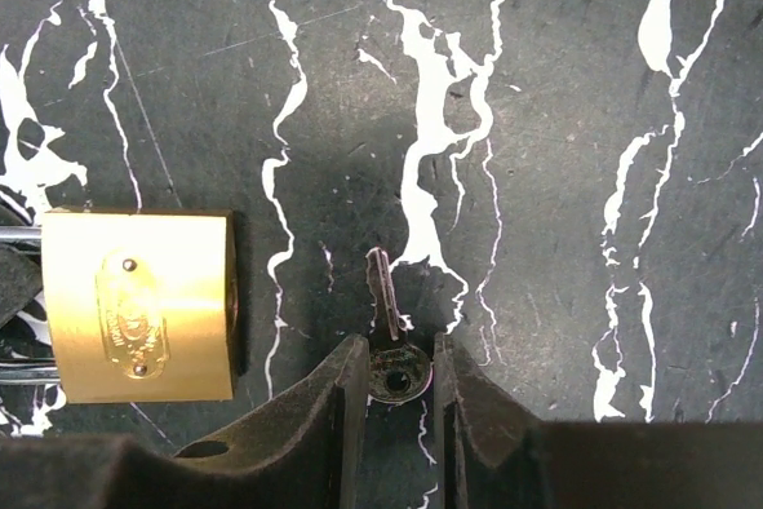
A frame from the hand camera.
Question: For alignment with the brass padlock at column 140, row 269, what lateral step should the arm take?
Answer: 5.7 centimeters left or so.

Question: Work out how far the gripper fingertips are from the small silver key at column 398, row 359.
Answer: Something like 0.7 centimeters.

